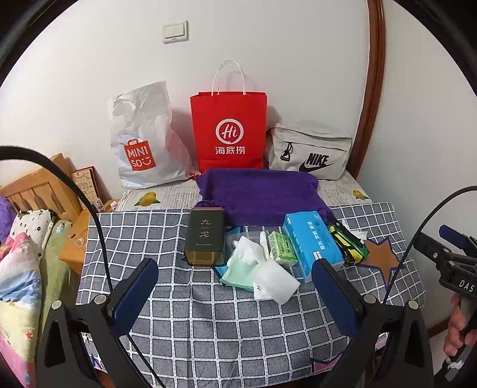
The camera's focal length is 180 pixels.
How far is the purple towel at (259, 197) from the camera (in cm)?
51.0
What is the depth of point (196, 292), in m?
0.324
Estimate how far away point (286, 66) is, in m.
0.499
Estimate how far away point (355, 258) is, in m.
0.328
